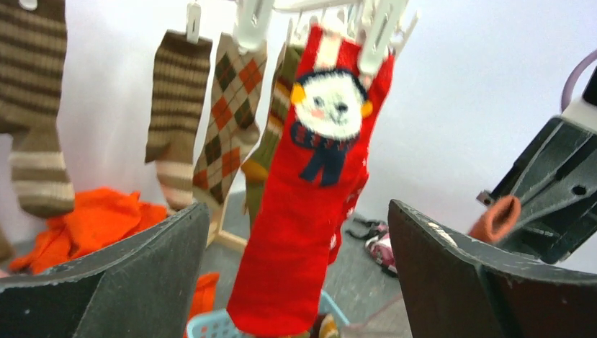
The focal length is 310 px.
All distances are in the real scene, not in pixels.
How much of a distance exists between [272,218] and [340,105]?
0.321 ft

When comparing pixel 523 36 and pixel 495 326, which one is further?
pixel 523 36

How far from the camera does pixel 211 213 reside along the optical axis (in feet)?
2.01

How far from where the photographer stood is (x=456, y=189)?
0.80m

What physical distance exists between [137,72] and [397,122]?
2.144 feet

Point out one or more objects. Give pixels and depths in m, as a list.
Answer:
- red snowman sock (307,233): 0.242 m

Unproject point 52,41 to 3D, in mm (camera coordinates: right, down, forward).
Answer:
(-289, -150, 365)

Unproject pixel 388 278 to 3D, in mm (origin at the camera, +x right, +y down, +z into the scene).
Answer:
(201, 245, 691)

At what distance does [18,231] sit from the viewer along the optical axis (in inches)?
19.53

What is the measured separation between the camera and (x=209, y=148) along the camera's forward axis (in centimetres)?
50.4

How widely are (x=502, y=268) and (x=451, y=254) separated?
0.02m

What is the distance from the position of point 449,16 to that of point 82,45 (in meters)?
0.77

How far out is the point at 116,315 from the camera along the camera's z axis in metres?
0.07

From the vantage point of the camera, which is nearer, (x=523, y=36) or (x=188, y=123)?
(x=188, y=123)

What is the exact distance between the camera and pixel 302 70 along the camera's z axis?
188 mm

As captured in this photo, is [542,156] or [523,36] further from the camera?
[523,36]

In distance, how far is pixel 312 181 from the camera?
8.66 inches

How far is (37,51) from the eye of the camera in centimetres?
36.1
